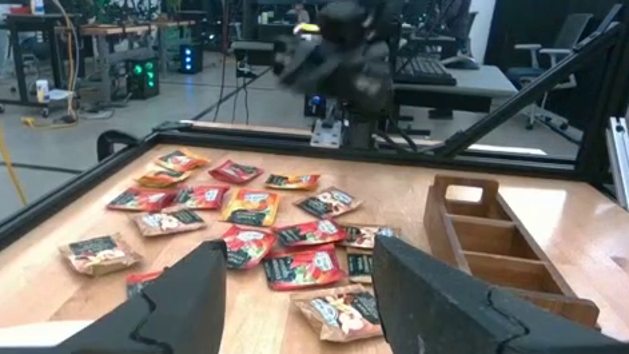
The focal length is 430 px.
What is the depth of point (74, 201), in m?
0.559
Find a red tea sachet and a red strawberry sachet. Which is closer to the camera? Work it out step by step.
Red tea sachet: pixel (303, 269), depth ≈ 41.9 cm
Red strawberry sachet: pixel (319, 233), depth ≈ 47.8 cm
Comparison: 41.9 < 47.8
Answer: red tea sachet
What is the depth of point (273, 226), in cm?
51.0
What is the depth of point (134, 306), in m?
0.069
